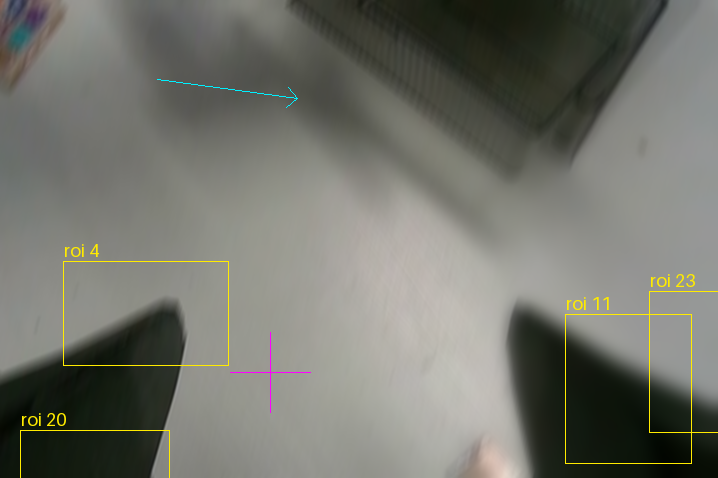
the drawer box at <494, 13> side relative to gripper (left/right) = Right
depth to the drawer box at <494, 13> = 357 mm
